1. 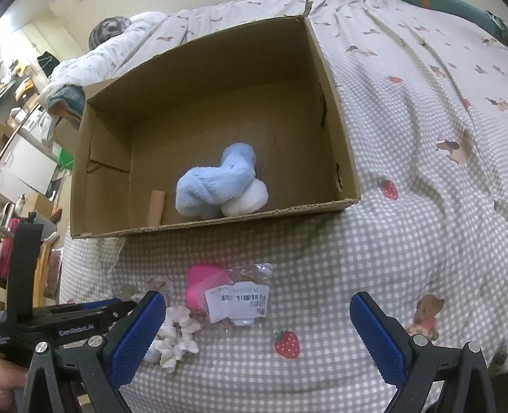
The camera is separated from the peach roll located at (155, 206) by 26.7 cm.
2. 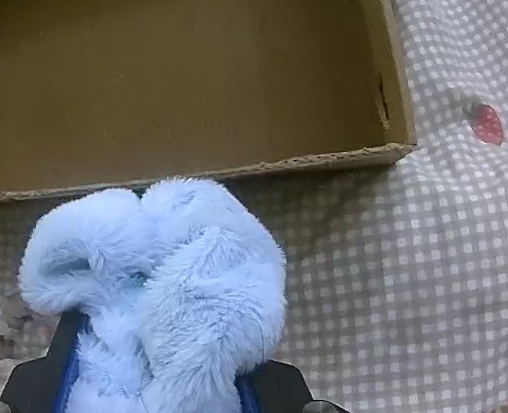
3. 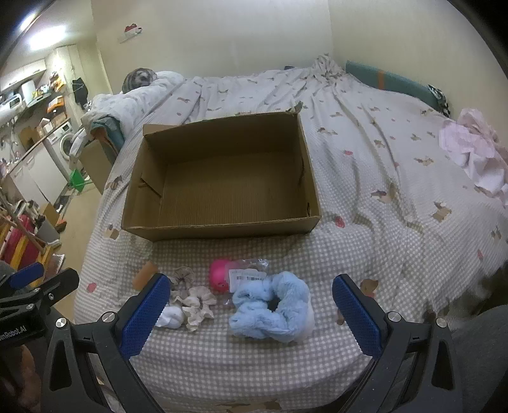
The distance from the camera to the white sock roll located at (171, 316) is 21.2 cm.
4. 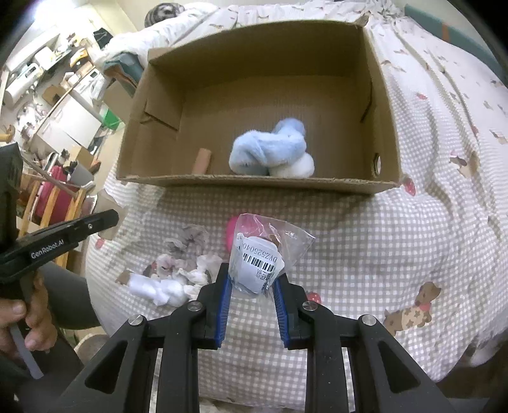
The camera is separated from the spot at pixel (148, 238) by 23.8 cm.
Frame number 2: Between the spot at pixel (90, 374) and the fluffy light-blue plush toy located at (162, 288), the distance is 2.4 cm.
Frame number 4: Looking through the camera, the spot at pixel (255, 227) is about 11.6 cm away.
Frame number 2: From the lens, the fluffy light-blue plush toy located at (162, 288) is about 9.4 cm away.
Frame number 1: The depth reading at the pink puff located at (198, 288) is 17.0 cm.
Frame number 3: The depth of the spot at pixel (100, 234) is 36.0 cm.
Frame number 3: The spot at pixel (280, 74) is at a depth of 119.4 cm.
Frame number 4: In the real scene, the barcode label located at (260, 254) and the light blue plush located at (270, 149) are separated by 10.3 cm, point to point.
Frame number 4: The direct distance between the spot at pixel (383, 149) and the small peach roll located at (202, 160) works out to 22.1 cm.
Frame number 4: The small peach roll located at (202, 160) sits 25.6 cm from the camera.
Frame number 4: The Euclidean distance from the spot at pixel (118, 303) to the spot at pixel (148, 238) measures 10.3 cm.
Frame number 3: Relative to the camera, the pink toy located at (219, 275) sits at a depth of 23.8 cm.
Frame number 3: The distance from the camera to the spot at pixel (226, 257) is 28.4 cm.
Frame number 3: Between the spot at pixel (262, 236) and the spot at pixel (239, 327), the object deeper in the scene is the spot at pixel (262, 236).
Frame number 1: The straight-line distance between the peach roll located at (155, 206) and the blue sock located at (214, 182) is 13.1 cm.
